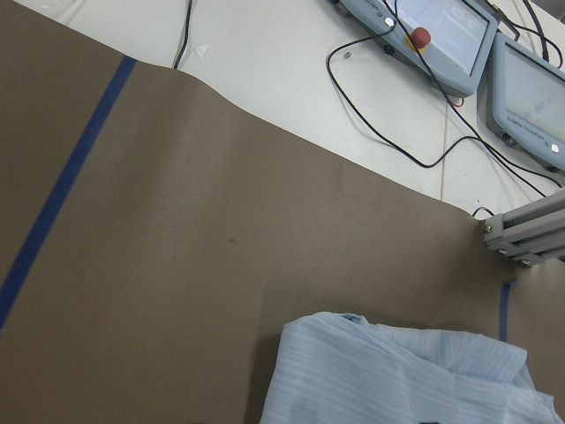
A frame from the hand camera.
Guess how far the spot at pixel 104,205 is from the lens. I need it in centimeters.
28.1
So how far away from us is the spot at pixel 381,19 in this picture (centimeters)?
59.5
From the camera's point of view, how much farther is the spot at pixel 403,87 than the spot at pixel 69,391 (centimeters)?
37.9
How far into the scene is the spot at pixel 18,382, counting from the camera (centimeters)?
22.9
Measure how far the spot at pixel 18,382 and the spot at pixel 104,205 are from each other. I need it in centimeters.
11.6
